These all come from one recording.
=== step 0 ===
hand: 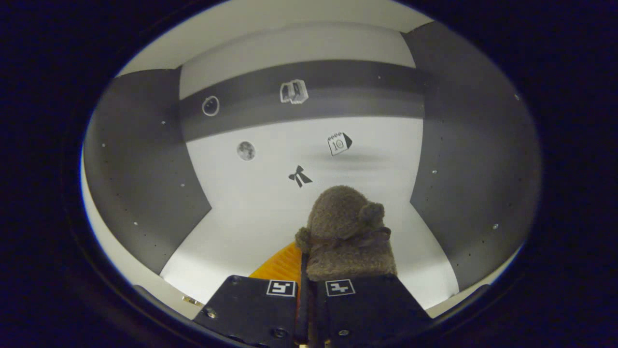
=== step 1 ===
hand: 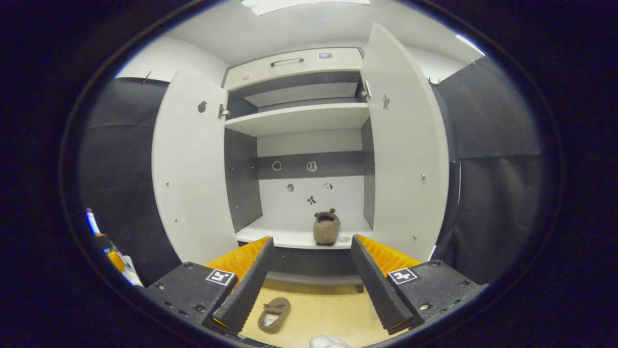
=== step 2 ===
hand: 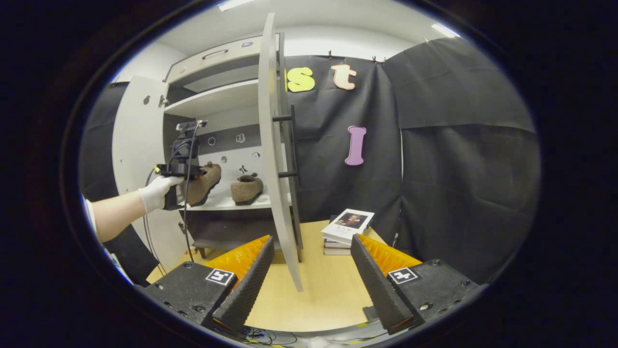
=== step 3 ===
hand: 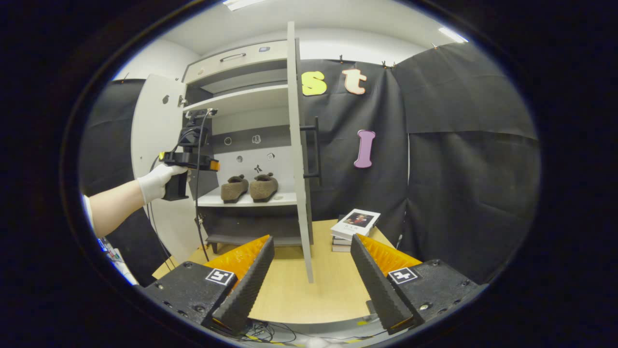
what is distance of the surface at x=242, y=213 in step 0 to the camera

Maybe 0.344 m.

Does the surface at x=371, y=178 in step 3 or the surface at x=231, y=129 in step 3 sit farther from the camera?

The surface at x=371, y=178 in step 3 is deeper.

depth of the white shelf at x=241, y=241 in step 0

Approximately 0.257 m.

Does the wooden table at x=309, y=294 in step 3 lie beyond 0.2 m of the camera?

Yes

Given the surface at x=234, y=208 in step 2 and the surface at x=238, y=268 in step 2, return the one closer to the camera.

The surface at x=238, y=268 in step 2 is closer to the camera.

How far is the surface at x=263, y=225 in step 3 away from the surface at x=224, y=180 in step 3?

They're about 0.381 m apart.

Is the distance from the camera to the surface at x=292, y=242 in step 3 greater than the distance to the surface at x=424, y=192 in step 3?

No

